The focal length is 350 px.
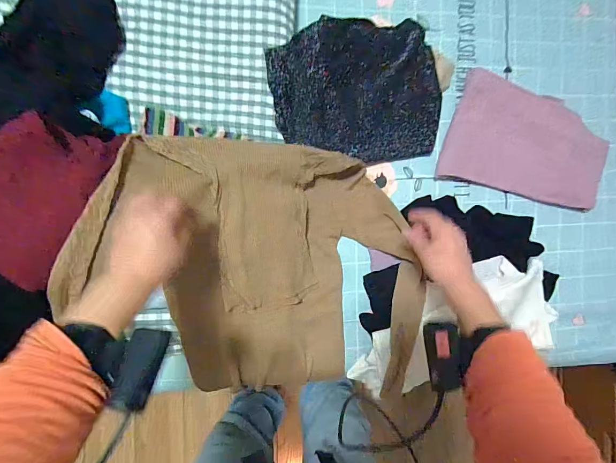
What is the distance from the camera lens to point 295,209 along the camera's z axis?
1.901 feet

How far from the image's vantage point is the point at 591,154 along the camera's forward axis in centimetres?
64.2

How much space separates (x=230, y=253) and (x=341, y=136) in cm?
25.6

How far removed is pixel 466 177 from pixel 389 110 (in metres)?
0.198

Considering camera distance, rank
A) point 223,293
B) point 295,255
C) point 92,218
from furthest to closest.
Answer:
point 295,255
point 223,293
point 92,218

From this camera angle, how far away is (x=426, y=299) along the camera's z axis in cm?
53.8

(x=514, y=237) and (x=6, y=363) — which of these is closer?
(x=6, y=363)

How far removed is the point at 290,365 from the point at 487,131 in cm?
55.6

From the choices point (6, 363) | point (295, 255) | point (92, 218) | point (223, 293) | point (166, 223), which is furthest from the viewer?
point (295, 255)

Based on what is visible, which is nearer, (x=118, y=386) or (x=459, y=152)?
(x=118, y=386)

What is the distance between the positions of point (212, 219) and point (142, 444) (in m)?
0.924

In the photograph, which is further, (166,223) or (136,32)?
(136,32)

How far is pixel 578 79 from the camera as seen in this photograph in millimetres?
690

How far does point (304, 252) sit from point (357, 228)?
0.336 ft

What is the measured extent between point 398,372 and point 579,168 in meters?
0.512

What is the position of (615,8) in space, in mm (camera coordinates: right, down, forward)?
(622, -446, 712)

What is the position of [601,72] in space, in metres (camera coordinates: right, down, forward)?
(0.582, -0.313, 0.692)

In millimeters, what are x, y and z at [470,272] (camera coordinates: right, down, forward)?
(195, 50, 407)

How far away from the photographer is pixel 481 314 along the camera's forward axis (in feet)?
1.172

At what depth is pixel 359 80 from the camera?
0.563 meters

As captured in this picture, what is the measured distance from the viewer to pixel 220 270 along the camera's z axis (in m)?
0.519

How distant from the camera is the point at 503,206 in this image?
64.6 centimetres

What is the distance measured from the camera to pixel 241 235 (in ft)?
1.763
